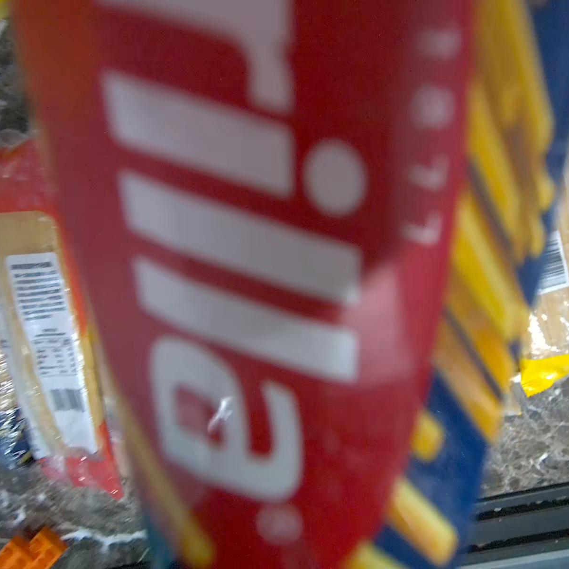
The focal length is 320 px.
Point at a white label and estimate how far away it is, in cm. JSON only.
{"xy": [33, 271], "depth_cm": 23.5}
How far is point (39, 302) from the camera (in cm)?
24.1
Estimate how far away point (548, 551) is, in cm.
28.2
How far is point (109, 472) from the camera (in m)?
0.283
